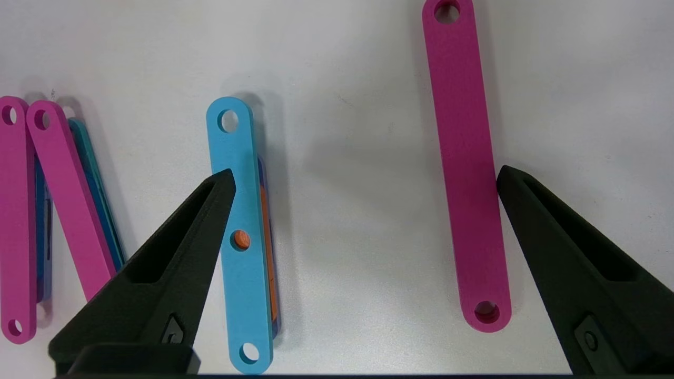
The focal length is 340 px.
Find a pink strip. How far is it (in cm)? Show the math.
Location: (466, 174)
Endpoints: (443, 168), (493, 161)
Size in the image = √((493 − 443)² + (168 − 161)²) = 50 px
Real size ≈ 1.8 cm
Distance = focal length × real size ÷ size in the image = 340 × 1.8 ÷ 50 = 12.2 cm
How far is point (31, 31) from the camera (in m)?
0.173
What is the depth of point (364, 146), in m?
0.140
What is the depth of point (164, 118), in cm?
16.0
